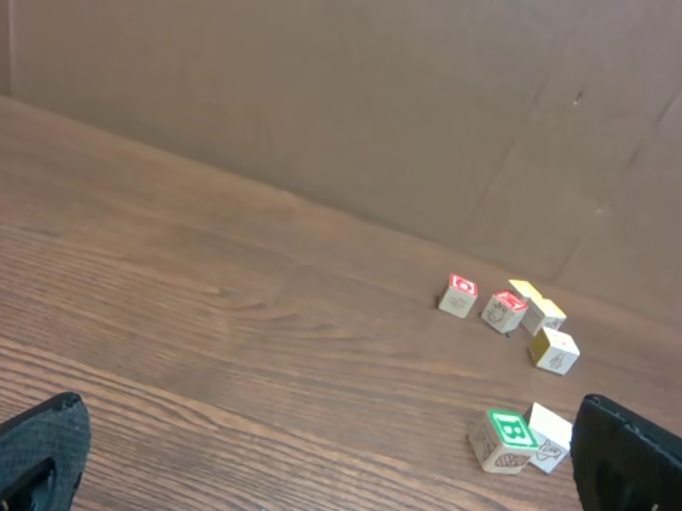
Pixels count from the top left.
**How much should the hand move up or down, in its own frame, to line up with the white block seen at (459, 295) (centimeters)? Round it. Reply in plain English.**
The gripper's vertical error to the white block seen at (459, 295), expressed in its own frame, is 17 cm down.

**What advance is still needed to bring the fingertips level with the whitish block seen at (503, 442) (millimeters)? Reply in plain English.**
The gripper's remaining advance to be level with the whitish block seen at (503, 442) is 150 mm.

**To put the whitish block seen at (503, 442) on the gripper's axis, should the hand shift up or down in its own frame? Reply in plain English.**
In the gripper's frame, pointing straight at the whitish block seen at (503, 442) requires the gripper to move down.

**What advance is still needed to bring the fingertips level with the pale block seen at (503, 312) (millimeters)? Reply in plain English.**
The gripper's remaining advance to be level with the pale block seen at (503, 312) is 331 mm.

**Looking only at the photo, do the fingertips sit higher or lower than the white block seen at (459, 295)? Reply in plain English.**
The fingertips are lower in the photo.

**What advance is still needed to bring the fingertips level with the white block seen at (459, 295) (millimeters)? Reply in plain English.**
The gripper's remaining advance to be level with the white block seen at (459, 295) is 335 mm.

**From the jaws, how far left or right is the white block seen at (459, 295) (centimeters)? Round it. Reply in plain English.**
The lateral offset of the white block seen at (459, 295) from the gripper fingertips is 14 cm right.

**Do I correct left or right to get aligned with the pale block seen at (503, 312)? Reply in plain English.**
The pale block seen at (503, 312) lies to the gripper's right.

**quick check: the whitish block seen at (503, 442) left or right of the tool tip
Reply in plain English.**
For alignment with the whitish block seen at (503, 442), the direction of travel is right.

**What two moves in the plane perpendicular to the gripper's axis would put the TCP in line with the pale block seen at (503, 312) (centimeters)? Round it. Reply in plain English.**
The in-plane displacement from the gripper axis to the pale block seen at (503, 312) amounts to 18 cm right and 19 cm down.

